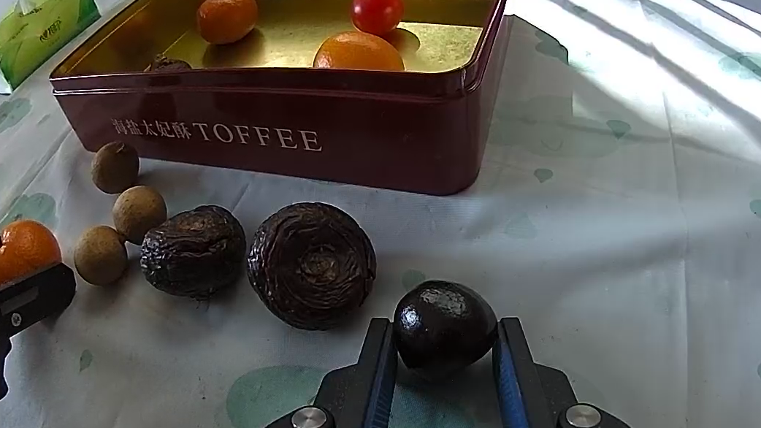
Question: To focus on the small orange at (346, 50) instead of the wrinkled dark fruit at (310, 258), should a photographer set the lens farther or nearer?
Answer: farther

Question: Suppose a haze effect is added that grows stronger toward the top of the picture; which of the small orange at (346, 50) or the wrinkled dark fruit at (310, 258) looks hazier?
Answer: the small orange

